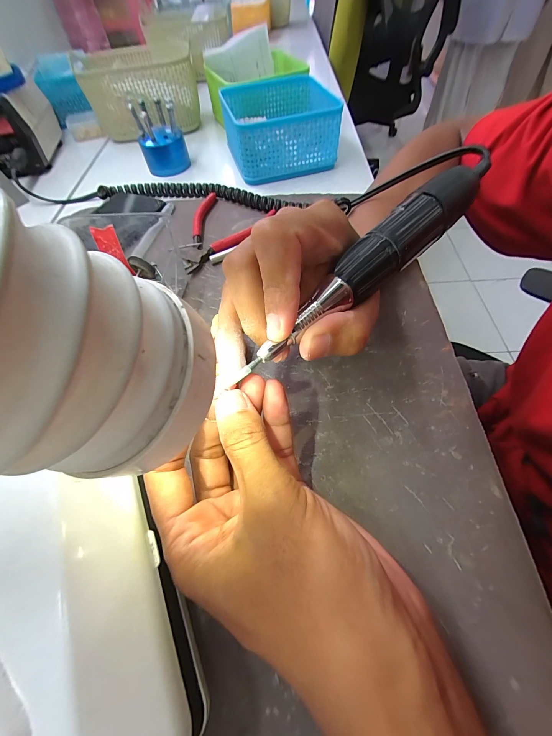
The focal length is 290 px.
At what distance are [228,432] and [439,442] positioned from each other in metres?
0.138

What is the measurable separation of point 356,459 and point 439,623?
0.082 m

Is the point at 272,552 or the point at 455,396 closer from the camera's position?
the point at 272,552

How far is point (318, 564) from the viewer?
90mm

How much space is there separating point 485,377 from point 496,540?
361 mm

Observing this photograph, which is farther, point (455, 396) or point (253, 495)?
point (455, 396)

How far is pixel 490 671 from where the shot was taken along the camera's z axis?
0.128 m

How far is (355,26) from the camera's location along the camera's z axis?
2.195 ft

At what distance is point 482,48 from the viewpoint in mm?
1430

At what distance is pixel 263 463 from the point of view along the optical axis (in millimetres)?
115

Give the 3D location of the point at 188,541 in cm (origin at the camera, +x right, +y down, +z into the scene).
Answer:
(-3.6, 7.1, 11.8)

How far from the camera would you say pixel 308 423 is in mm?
195

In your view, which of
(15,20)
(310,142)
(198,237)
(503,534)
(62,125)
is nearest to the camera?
(503,534)

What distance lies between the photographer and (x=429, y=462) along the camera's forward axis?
17.8 cm

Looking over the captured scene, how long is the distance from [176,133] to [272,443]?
44.1 cm

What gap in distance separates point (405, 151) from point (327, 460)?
306mm

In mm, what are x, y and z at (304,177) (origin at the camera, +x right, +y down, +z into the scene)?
(38, -247, 375)

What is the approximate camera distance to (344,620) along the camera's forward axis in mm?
84

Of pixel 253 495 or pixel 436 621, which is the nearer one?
pixel 253 495

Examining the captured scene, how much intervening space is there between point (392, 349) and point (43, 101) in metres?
0.622

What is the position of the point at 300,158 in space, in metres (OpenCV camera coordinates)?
(0.030, -0.261, 0.360)

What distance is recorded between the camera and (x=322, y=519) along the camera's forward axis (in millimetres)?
102

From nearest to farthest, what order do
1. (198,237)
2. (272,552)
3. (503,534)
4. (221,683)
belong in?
1. (272,552)
2. (221,683)
3. (503,534)
4. (198,237)
